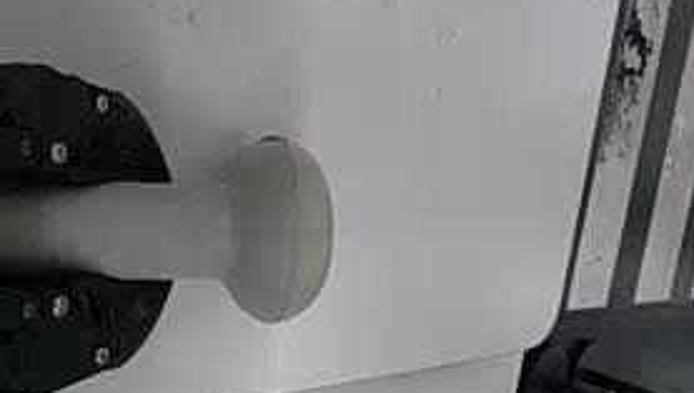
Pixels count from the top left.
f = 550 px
<question>In this photo, does the spot at pixel (88, 21) lie less than 37cm from the point the shot was taken from? Answer yes or no.</question>
<answer>Yes.</answer>
<question>Tell me the distance from the camera to the spot at pixel (625, 116). Use centimetres.</question>
<answer>229.7cm.</answer>
<question>Compare the depth of the spot at pixel (464, 384) and the spot at pixel (419, 146); which is closer to the camera?</question>
<answer>The spot at pixel (419, 146).</answer>
<question>Can you tell if the spot at pixel (552, 38) is closer to the camera than the spot at pixel (151, 103)? Answer yes or no.</question>
<answer>No.</answer>
